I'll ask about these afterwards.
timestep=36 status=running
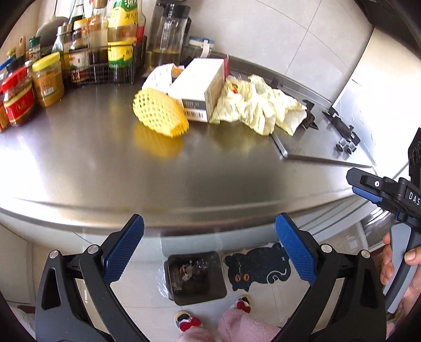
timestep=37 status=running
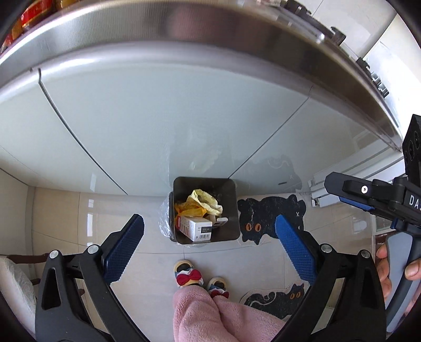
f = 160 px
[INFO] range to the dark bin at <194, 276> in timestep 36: 19 in
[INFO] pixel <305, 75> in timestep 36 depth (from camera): 25 in
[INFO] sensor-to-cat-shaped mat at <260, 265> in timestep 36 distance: 35 in
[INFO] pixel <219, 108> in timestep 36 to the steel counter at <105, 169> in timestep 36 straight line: 8 in
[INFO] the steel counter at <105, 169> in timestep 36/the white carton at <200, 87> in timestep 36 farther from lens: the white carton
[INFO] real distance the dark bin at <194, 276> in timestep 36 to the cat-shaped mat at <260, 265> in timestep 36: 25 in
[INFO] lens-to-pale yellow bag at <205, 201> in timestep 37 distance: 20 in
